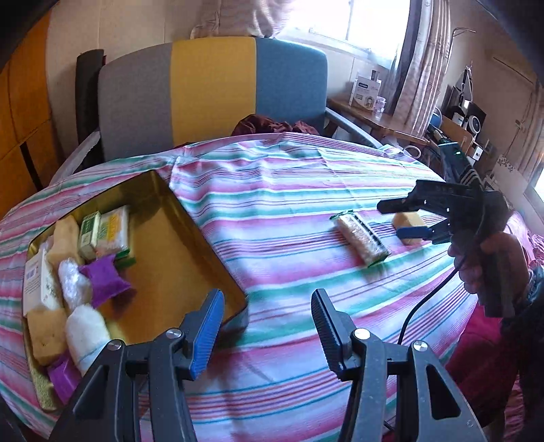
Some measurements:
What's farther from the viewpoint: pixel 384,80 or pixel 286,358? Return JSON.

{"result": "pixel 384,80"}

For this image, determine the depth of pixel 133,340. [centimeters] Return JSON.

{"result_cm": 17.6}

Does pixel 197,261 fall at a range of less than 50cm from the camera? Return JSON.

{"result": true}

